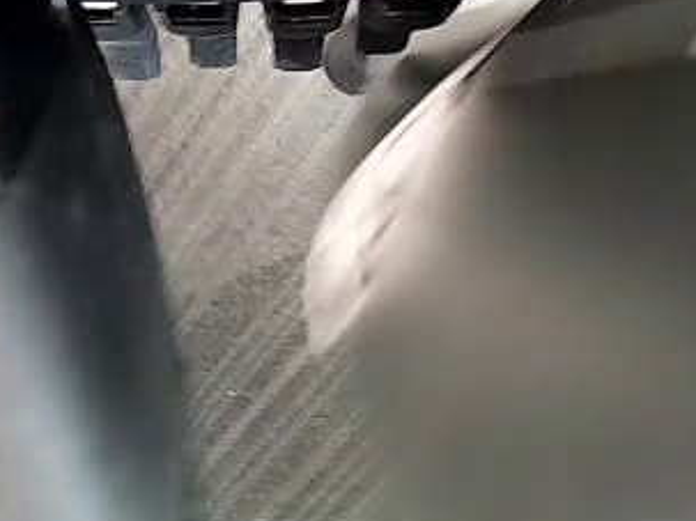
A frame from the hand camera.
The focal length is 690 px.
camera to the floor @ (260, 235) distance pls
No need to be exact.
27in
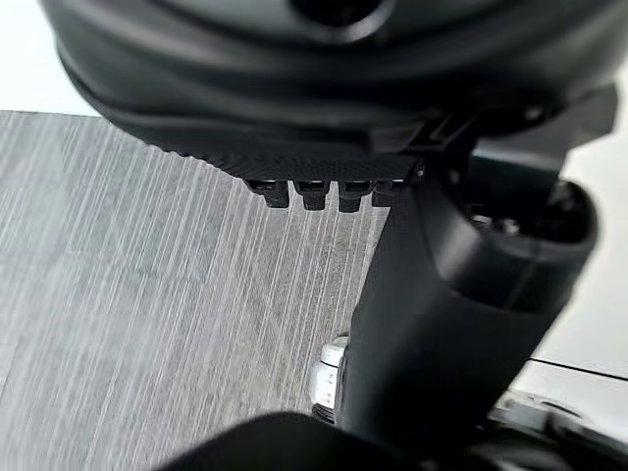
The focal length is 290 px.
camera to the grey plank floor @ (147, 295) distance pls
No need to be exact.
28in
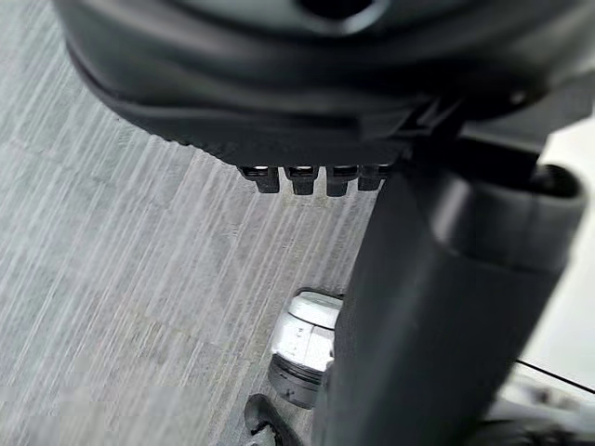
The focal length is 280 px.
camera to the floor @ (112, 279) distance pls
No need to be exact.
24in
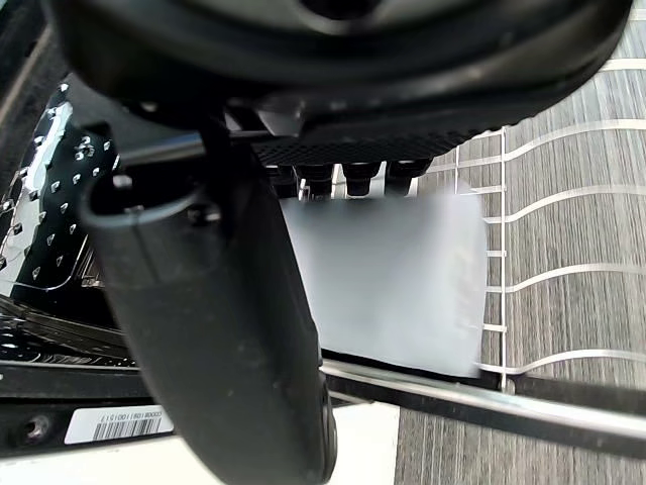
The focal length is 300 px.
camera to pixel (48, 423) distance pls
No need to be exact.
6in
